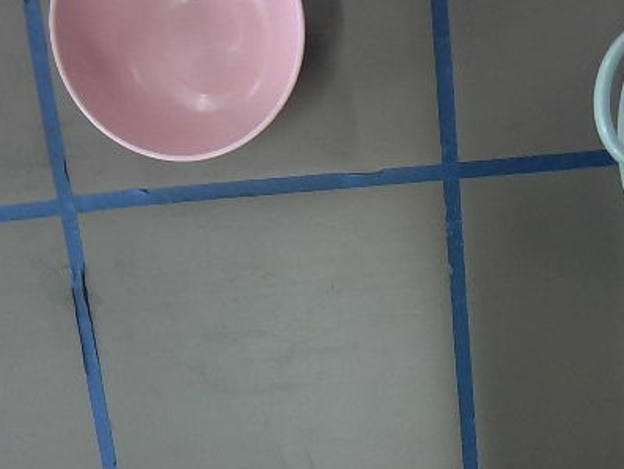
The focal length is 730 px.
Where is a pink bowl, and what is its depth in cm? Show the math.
Pixel: (178, 24)
Edge pixels: (52, 45), (302, 45)
Size in the image = 302 - 52 = 250 px
Actual size ≈ 13.3 cm
Distance = focal length * actual size / size in the image = 730 * 13.3 / 250 = 38.8 cm
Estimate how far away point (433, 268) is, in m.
0.450
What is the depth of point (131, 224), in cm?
45.3
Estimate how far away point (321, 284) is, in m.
0.455
